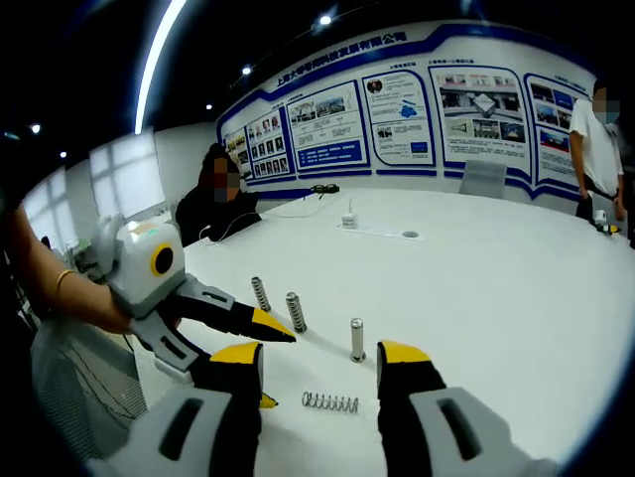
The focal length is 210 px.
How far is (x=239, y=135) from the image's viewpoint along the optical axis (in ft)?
11.394

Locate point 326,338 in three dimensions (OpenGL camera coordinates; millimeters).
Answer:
(7, -114, -240)

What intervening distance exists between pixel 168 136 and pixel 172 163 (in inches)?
26.08

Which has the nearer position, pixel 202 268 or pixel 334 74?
pixel 202 268

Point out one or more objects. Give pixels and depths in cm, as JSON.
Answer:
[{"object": "bare upright metal pin", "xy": [358, 340], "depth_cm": 18.7}, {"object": "loose steel coil spring", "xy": [330, 402], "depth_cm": 15.7}]

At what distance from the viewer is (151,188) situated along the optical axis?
317.8 cm

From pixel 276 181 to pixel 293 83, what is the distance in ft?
5.483

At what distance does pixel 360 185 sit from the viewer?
2457mm

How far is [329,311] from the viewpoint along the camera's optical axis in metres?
0.286

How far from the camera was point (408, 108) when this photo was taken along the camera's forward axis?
1.654 metres

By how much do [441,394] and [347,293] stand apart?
27.3 centimetres

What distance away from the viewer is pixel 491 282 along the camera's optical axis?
0.845 ft

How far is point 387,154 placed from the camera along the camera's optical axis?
2.057 metres

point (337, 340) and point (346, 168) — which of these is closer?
point (337, 340)

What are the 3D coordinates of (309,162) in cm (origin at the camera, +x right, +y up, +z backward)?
(-17.2, 117.3, -278.4)

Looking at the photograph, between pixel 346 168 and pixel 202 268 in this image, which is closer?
pixel 202 268

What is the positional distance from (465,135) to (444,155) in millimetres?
328

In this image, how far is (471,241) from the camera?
395 millimetres
